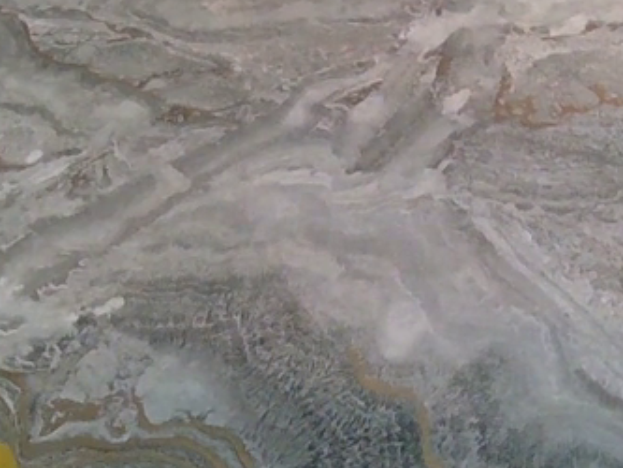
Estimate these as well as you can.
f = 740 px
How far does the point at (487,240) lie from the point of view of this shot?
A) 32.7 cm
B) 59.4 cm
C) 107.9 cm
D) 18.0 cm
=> D) 18.0 cm
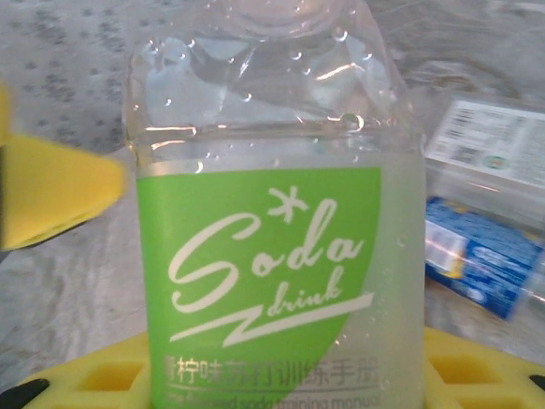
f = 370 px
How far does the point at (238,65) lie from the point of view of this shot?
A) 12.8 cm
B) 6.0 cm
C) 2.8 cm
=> B) 6.0 cm
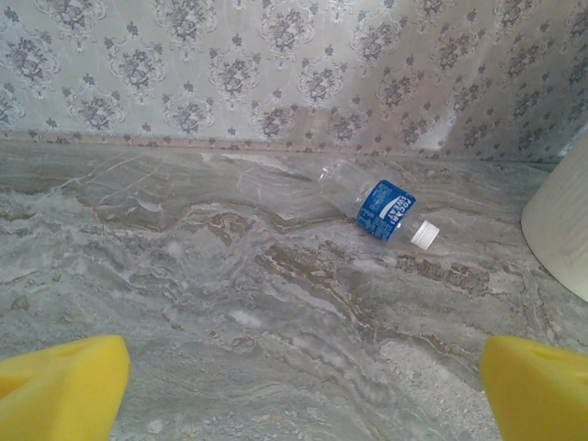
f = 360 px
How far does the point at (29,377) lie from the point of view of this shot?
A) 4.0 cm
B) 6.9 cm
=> B) 6.9 cm
